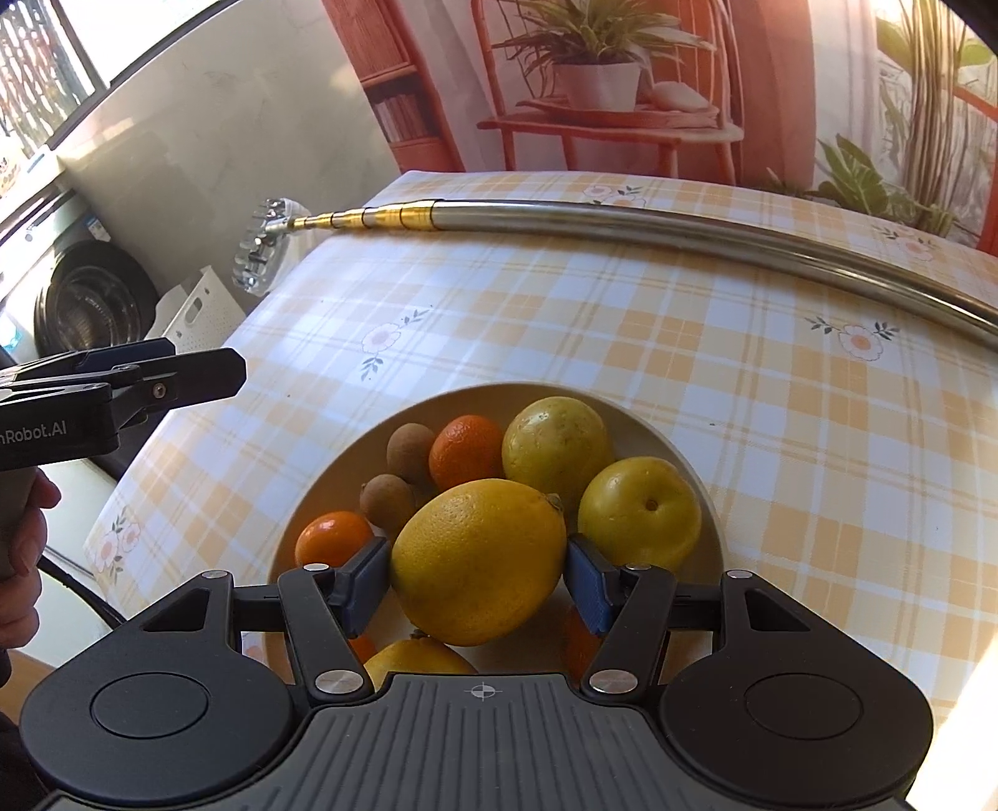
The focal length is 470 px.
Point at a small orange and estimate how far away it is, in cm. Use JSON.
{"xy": [466, 451], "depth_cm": 19.8}
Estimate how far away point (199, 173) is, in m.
0.98
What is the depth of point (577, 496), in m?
0.18
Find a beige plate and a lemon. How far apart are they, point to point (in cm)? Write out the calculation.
Beige plate: pixel (531, 649), depth ≈ 16.9 cm
Lemon: pixel (476, 561), depth ≈ 11.3 cm
Gap across the image ≈ 5.6 cm
Depth gap = 16.9 - 11.3 = 5.6 cm
Straight-line distance = √(gap across the image² + depth gap²) = √(5.6² + 5.6²) = 7.9 cm
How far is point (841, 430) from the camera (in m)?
0.18
